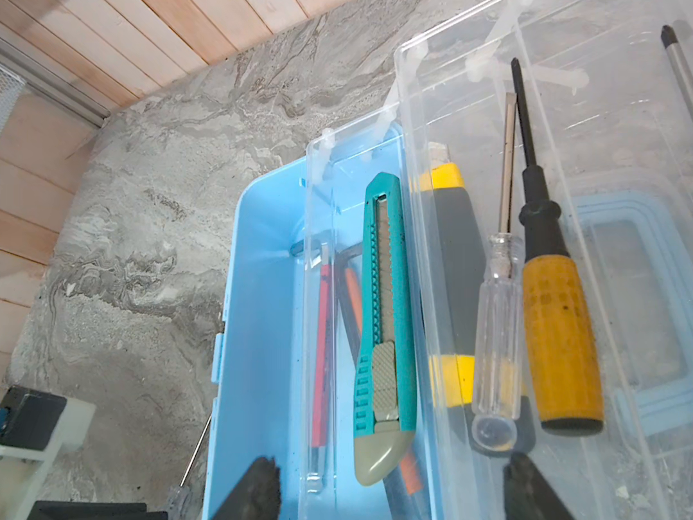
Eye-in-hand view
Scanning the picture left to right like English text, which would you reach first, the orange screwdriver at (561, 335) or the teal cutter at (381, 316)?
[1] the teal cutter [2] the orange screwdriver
[1] the teal cutter
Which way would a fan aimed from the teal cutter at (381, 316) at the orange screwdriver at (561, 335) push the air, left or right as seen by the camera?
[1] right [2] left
[1] right
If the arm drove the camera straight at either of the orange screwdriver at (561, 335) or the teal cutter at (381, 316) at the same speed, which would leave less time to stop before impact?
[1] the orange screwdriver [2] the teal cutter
[1] the orange screwdriver
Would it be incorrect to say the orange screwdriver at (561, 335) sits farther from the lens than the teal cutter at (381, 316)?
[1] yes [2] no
[1] yes
